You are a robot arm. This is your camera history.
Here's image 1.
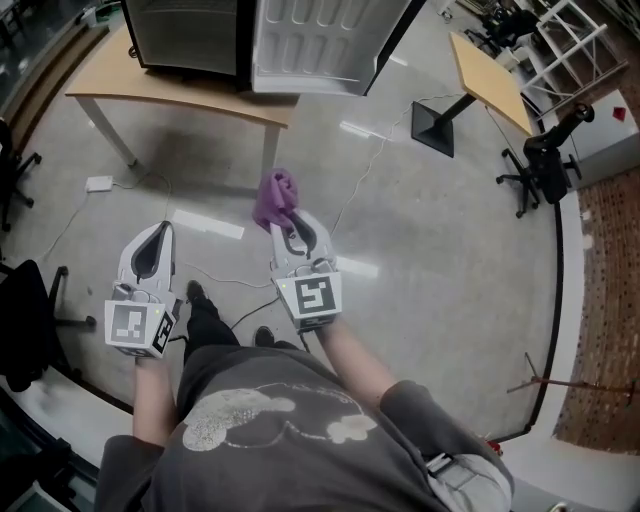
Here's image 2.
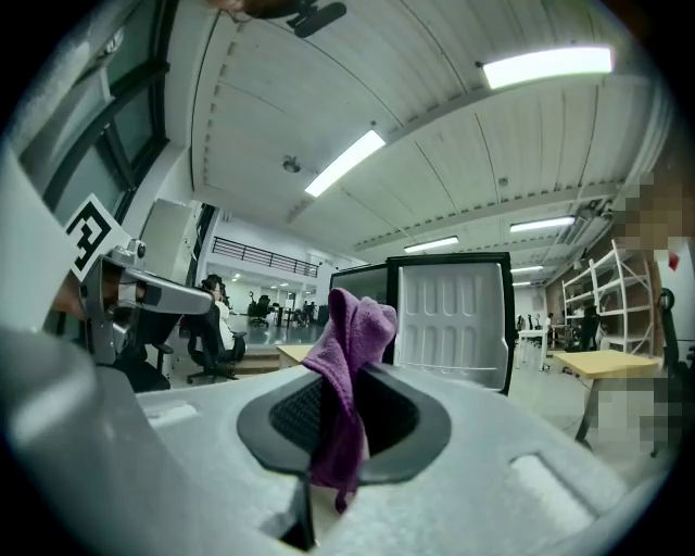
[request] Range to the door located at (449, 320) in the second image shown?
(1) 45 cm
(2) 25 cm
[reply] (1)
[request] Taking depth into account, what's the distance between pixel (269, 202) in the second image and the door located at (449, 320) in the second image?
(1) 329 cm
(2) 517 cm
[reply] (1)
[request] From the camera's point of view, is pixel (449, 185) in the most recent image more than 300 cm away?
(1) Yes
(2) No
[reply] (2)
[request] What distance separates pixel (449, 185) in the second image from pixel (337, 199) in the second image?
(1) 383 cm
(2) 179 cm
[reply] (2)
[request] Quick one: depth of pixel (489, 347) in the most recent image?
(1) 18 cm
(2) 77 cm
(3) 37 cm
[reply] (3)
